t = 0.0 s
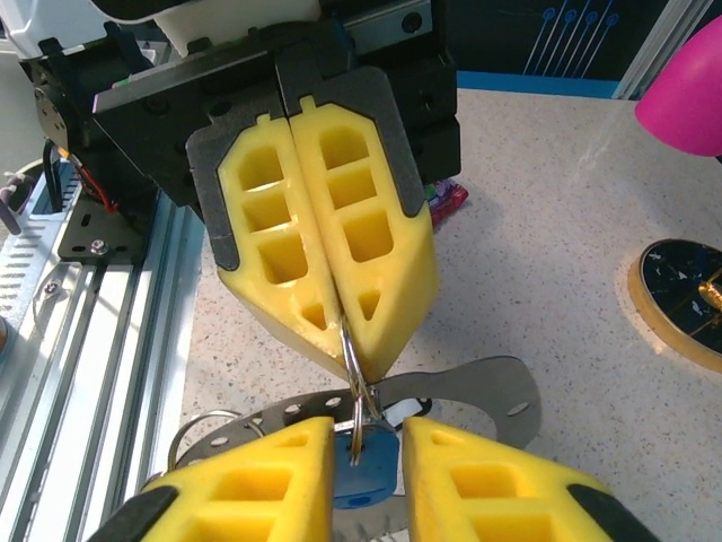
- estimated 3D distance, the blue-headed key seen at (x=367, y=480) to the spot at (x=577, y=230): 0.473 m
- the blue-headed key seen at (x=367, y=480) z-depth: 0.106 m
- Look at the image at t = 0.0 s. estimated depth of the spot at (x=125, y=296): 0.370 m
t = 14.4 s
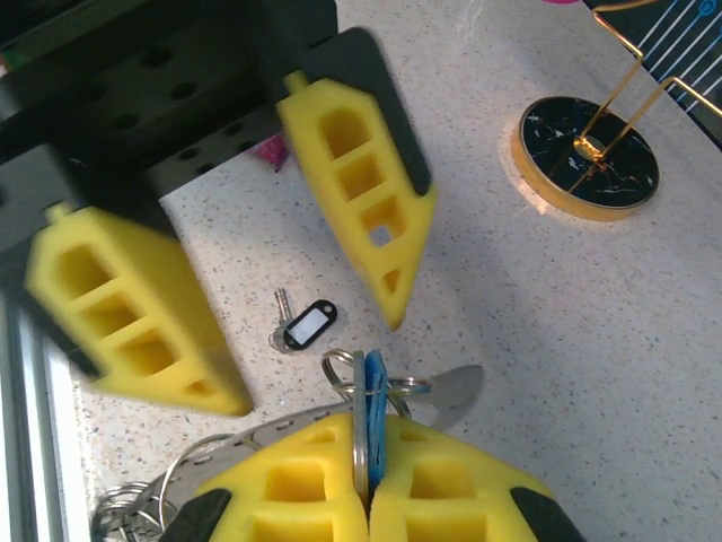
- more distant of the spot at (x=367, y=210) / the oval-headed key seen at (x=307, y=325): The oval-headed key seen at (x=307, y=325)
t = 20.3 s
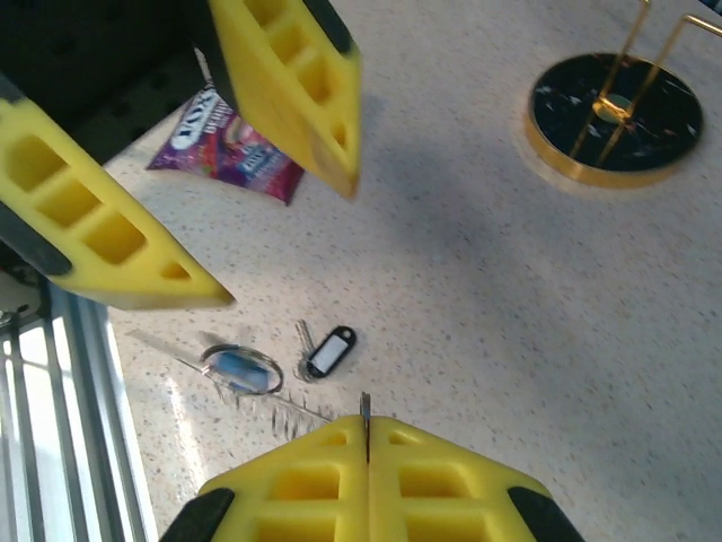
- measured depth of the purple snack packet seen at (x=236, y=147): 0.423 m
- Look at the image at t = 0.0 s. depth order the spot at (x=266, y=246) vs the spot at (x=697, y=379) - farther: The spot at (x=697, y=379)
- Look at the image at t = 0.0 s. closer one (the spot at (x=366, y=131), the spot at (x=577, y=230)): The spot at (x=366, y=131)
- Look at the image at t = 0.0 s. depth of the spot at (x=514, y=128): 0.620 m
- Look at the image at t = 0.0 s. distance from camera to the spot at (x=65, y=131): 0.338 m
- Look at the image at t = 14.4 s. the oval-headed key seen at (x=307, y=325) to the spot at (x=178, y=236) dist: 0.198 m
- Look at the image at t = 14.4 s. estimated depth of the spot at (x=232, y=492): 0.063 m
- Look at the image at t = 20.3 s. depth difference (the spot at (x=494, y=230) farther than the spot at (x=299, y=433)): 0.060 m
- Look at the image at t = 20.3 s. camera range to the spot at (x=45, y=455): 0.340 m
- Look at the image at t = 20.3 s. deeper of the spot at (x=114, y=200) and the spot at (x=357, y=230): The spot at (x=357, y=230)
